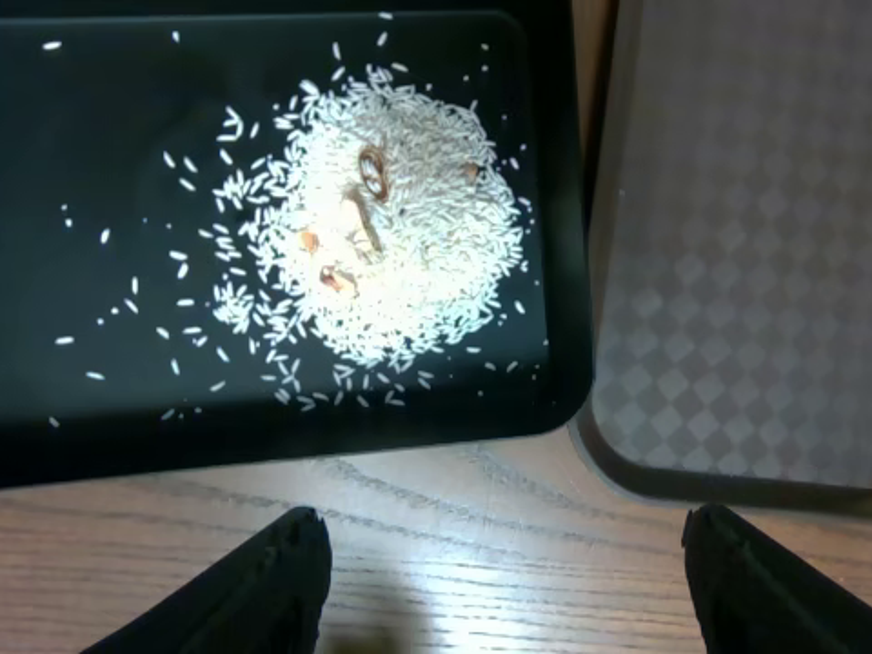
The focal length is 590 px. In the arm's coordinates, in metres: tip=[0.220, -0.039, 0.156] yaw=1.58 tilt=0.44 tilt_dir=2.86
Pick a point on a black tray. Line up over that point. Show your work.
Black tray: at (22, 280)
Going straight down, the gripper lands at: (448, 392)
Gap right in the image ≈ -0.176 m
Gap up in the image ≈ 0.046 m
Image right, in the arm's axes = (cos(yaw), sin(yaw)) = (cos(1.58), sin(1.58)) = (-0.009, 1.000)
Image up, in the arm's axes = (-sin(yaw), cos(yaw)) = (-1.000, -0.009)
Move = gap right × image right + gap up × image up = -0.176 × (-0.009, 1.000) + 0.046 × (-1.000, -0.009) = (-0.044, -0.176) m
New position = tip + move = (0.220, -0.039) + (-0.044, -0.176) = (0.176, -0.215) m
Distance to move = √((-0.044)² + (-0.176)²) = 0.181 m
Lined up before moving (within 0.02 m)? 0.181 ≥ 0.02, so no
